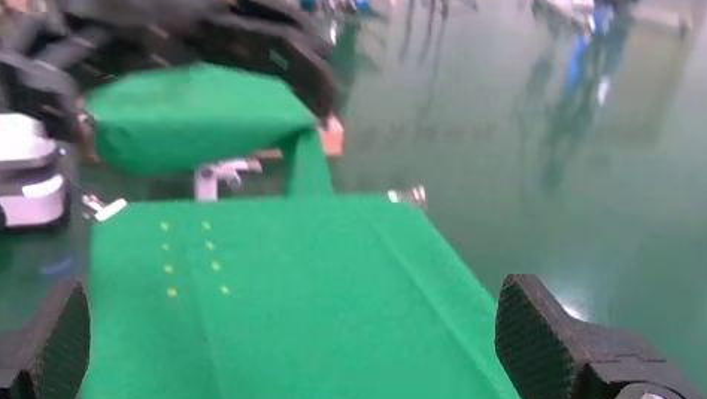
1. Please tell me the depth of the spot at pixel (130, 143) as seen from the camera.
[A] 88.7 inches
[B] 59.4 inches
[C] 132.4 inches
B
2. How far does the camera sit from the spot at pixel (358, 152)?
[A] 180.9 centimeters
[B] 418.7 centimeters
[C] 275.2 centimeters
C
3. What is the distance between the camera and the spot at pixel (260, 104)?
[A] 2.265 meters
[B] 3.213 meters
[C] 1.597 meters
C
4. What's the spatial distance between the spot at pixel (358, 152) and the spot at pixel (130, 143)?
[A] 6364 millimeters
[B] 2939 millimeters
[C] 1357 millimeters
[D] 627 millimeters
C
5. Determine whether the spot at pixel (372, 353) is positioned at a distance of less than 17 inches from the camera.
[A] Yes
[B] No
B
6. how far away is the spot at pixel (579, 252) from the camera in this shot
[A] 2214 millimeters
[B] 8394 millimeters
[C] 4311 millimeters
A
